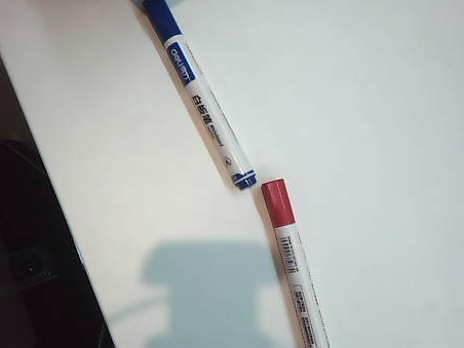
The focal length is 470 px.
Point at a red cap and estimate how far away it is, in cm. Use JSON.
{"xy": [273, 190], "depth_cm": 31.3}
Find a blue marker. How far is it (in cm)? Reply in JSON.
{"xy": [239, 169], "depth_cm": 31.2}
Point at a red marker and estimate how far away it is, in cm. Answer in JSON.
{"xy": [306, 303], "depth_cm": 30.8}
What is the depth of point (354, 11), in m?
0.34
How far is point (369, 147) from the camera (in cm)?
33.5
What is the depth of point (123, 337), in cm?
31.0
